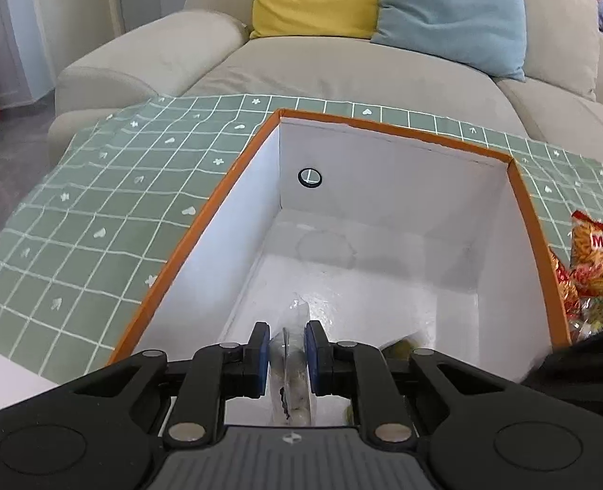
Looking at the spot at (49,94) and the spot at (416,161), the one further back is the spot at (49,94).
Of the beige sofa at (289,63) and the orange-rimmed white box at (214,210), nearest the camera position is the orange-rimmed white box.
Of the two, the spot at (61,256) and the spot at (113,96), the farther is the spot at (113,96).
Depth comparison of the spot at (325,377) and the tablecloth at (77,214): the farther is the tablecloth at (77,214).
The estimated depth of the spot at (199,220) from the camera is 0.193 m.
The depth at the spot at (31,40) is 1.361 m.
The real-world distance between the orange-rimmed white box at (214,210) and the beige sofa at (289,63) is approximately 0.622 m.
